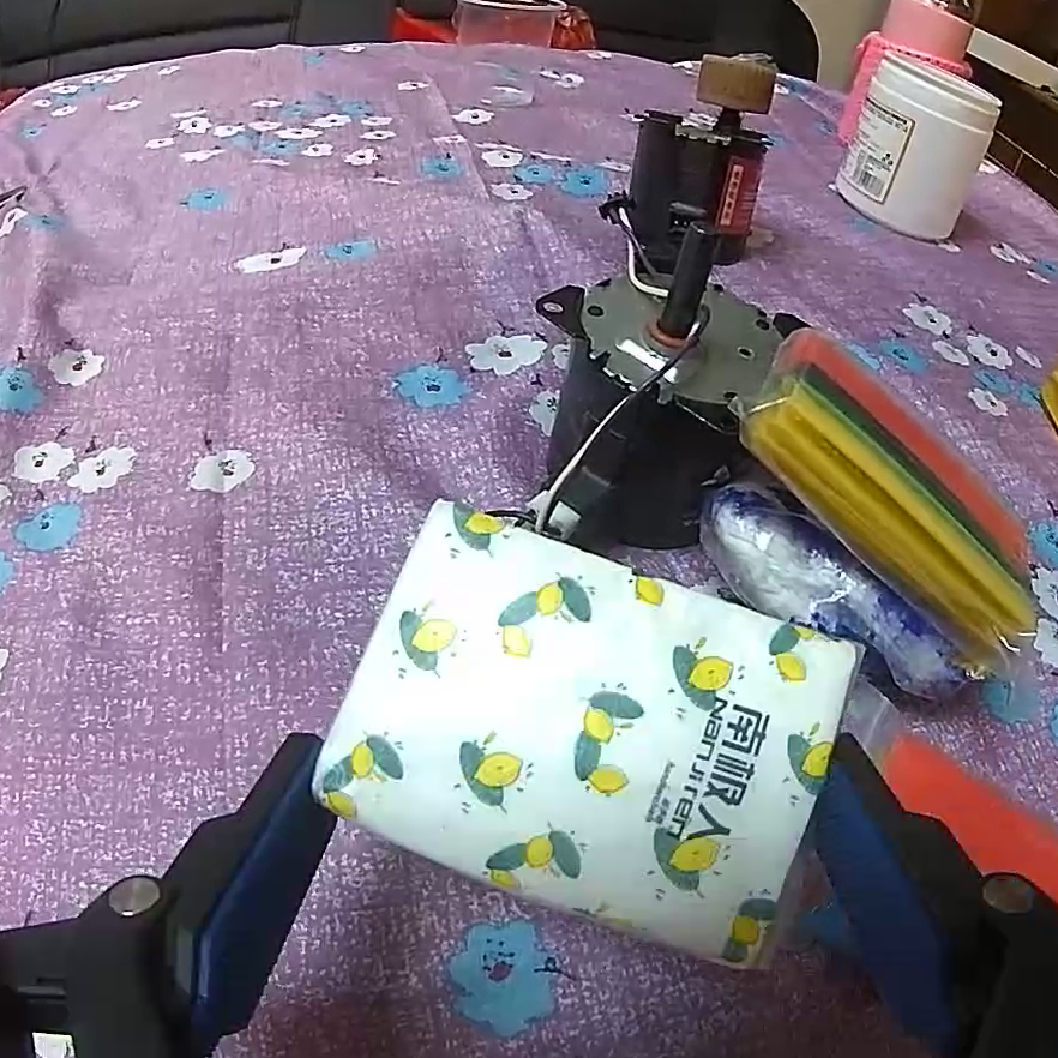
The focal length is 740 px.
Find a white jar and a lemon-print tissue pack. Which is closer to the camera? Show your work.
White jar: at (924, 134), depth ≈ 35.3 cm
Lemon-print tissue pack: at (605, 741), depth ≈ 10.1 cm
Compare the depths: 10.1 < 35.3
Closer to the camera: lemon-print tissue pack
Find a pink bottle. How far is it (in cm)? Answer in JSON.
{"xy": [931, 16], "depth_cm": 39.2}
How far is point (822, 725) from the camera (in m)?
0.103
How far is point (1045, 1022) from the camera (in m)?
0.050
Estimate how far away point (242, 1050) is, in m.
0.104
